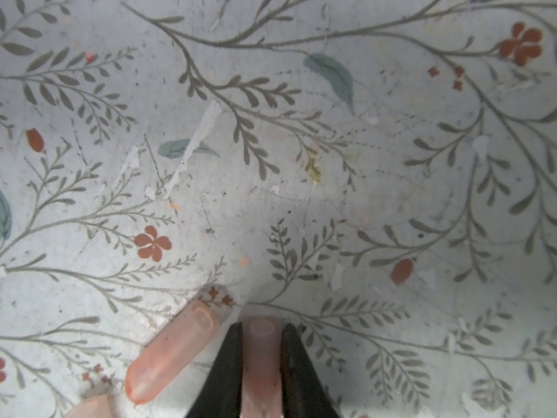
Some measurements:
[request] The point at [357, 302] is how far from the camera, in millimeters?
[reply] 98 mm.
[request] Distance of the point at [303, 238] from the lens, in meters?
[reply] 0.096 m.
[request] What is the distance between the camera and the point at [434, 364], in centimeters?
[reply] 10.1 cm.
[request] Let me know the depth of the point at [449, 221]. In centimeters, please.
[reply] 9.8 cm.
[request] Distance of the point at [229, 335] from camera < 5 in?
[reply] Yes.
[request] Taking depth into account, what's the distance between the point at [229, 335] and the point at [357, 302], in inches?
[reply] 2.0 in.
